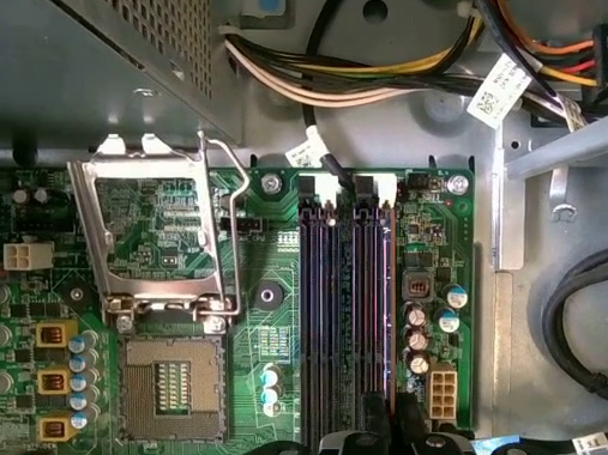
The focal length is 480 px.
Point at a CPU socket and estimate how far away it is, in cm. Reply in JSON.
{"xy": [172, 387], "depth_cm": 18.5}
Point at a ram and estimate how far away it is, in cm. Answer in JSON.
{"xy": [384, 315], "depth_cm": 17.2}
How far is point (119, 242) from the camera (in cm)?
18.2
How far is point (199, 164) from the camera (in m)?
0.157
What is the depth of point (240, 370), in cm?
18.6
